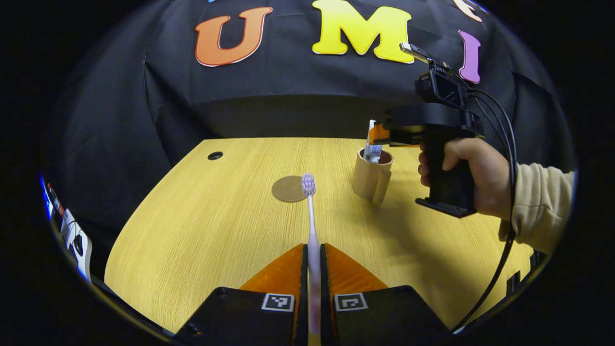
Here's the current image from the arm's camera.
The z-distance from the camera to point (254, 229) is 31.6 centimeters.
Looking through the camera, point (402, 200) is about 37.5 centimeters away.
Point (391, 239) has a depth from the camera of 29.0 centimeters.
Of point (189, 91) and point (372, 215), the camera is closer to point (372, 215).
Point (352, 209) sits 36.1 centimeters from the camera.
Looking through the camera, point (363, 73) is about 48.5 centimeters away.
